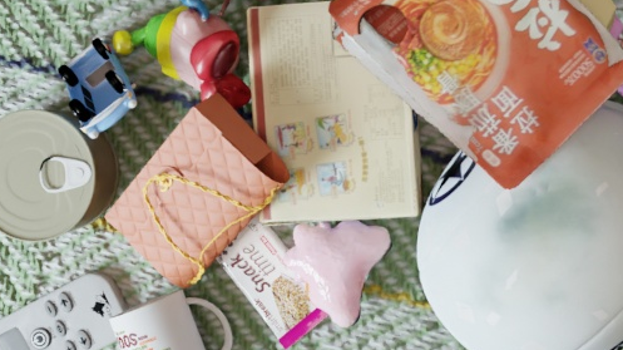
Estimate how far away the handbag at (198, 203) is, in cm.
108.4
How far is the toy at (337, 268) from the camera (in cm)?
109.8
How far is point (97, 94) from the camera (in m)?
1.069
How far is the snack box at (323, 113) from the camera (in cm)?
109.4
